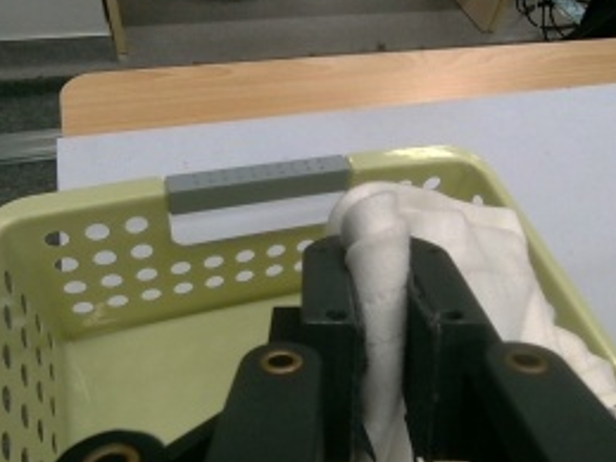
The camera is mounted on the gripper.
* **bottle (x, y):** Not in view
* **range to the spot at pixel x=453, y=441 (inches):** 3
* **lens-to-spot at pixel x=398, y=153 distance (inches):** 9
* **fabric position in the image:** x=381, y=277
